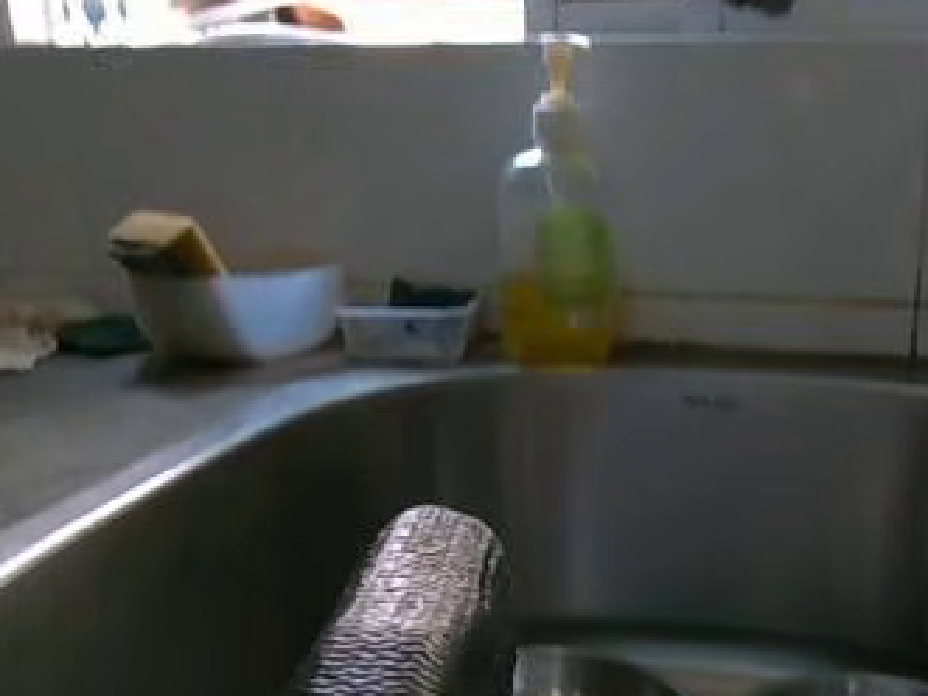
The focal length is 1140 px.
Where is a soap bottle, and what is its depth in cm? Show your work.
Position in the image: (559, 279)
Endpoints: (559, 35), (559, 366)
Apparent size = 366 - 35 = 331 px
Physical size ≈ 18.9 cm
Depth = focal length × physical size / apparent size = 1140 × 18.9 / 331 = 65.1 cm
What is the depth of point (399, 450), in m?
0.649
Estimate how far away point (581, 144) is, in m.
0.667
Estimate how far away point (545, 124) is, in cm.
65.9
